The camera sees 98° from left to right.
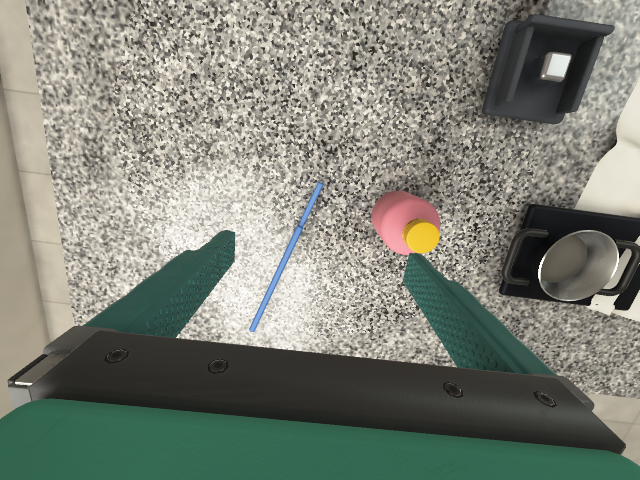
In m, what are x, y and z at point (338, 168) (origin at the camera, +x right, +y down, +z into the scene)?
(0.026, -0.099, 0.381)

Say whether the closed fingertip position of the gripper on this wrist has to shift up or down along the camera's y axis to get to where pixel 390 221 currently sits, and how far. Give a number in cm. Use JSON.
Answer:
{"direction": "up", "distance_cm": 3.4}

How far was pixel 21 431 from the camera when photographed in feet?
0.15

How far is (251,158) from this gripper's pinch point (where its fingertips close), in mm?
233

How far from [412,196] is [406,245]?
0.06 m

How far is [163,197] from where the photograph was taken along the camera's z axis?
1.306 ft

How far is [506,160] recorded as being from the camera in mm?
374

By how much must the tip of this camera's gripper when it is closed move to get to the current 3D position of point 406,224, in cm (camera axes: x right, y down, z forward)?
(9.2, -2.9, 8.9)

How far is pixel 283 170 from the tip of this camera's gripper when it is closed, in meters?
0.21

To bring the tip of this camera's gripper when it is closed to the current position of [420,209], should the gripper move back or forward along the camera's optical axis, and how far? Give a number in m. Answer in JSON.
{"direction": "forward", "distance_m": 0.099}

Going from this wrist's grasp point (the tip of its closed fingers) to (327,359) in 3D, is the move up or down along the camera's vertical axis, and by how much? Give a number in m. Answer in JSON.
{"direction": "down", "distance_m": 0.019}

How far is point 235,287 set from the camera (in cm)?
43.8

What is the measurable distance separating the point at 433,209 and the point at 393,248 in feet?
0.21

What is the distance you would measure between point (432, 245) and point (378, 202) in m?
0.11

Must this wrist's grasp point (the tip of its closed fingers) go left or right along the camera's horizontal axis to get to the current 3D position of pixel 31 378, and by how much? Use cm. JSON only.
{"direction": "left", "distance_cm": 7.3}

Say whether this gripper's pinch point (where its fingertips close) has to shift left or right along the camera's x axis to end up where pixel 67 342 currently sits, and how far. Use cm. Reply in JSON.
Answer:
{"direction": "left", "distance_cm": 7.4}

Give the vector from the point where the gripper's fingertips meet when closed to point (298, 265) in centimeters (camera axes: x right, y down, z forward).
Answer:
(-3.4, 2.7, 21.7)

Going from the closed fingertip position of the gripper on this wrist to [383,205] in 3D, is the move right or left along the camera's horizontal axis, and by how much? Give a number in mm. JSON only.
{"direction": "right", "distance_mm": 79}

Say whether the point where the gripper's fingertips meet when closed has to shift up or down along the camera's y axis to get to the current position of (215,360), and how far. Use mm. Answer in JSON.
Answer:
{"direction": "down", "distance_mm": 17}

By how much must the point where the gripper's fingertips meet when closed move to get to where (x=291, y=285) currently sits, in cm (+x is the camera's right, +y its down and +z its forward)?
(-4.6, 5.9, 22.7)
